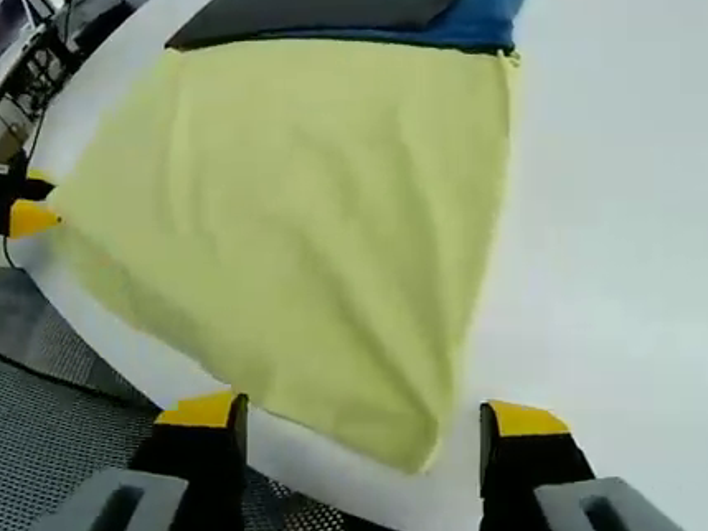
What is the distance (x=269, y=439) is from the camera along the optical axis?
13.3 cm

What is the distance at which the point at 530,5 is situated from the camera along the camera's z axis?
204 millimetres

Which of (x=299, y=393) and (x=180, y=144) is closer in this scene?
(x=299, y=393)

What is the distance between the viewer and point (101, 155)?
24.5cm

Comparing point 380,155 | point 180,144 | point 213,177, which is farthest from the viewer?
point 180,144

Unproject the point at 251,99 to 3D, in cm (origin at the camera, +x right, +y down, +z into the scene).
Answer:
(-7.1, -11.4, 21.4)

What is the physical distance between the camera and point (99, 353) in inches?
6.68

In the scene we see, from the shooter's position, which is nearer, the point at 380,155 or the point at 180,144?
the point at 380,155

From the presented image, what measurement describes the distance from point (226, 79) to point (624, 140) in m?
0.282

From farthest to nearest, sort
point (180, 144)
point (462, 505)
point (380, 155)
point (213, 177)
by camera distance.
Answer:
point (180, 144) > point (213, 177) > point (380, 155) > point (462, 505)

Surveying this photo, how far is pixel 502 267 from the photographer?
0.454 feet

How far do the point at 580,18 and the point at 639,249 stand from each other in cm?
21.5

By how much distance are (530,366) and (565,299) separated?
3.2cm

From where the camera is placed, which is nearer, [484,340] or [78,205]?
[484,340]

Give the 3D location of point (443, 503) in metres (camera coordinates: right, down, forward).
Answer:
(0.034, 0.094, 0.110)

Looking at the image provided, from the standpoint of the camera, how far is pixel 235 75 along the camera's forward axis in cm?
23.3

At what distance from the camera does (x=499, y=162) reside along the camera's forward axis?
0.156 meters

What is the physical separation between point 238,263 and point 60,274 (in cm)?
18.2

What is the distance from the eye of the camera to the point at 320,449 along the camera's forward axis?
0.419 feet

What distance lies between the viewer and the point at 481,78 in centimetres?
17.9

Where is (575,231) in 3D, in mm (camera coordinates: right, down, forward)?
(101, -14, 135)

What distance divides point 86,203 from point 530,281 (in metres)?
0.316

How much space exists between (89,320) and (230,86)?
19.8 centimetres
